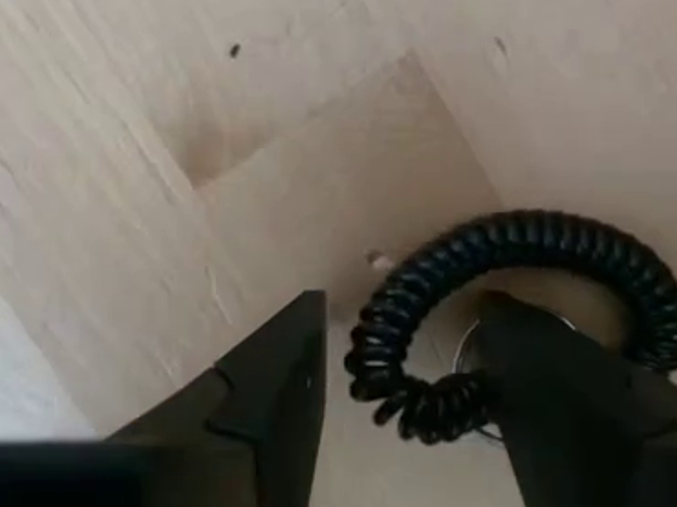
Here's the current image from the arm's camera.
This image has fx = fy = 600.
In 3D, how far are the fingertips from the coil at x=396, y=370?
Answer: 1.0 cm.
